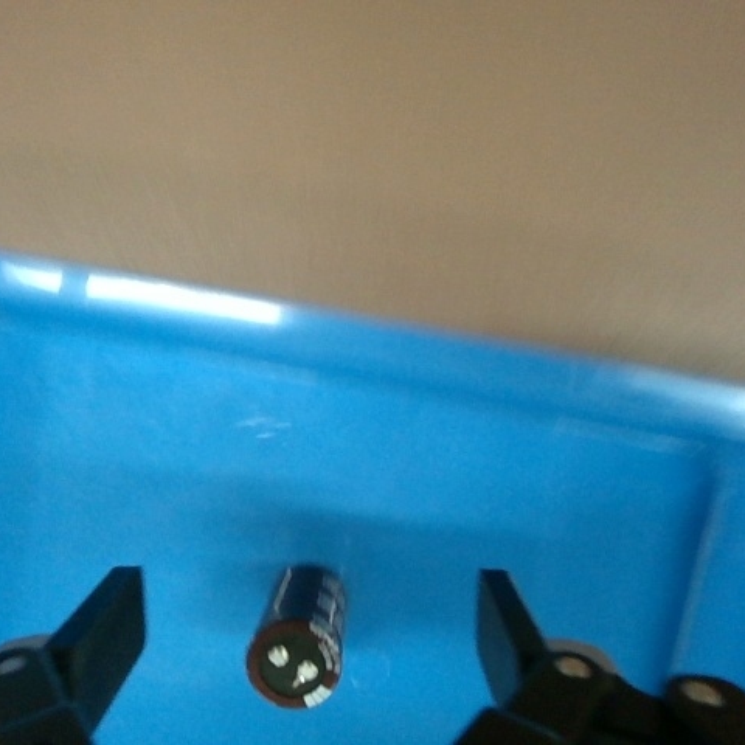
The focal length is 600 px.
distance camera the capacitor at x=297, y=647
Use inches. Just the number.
7.2
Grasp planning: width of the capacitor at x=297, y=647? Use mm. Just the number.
27
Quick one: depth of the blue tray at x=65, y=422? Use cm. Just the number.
22.8
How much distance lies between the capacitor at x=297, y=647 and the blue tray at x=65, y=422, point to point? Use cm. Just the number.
12.2
